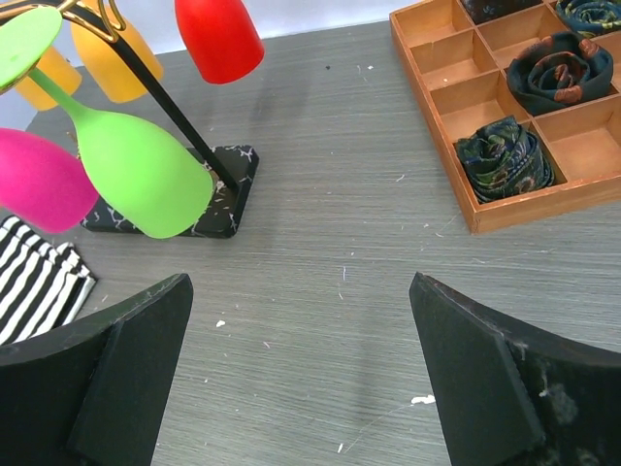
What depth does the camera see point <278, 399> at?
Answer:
14.9 inches.
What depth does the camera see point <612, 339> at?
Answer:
12.6 inches.
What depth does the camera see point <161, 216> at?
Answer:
12.4 inches.
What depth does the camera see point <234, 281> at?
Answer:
18.1 inches.
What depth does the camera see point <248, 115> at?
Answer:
23.2 inches.
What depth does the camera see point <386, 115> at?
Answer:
20.1 inches.
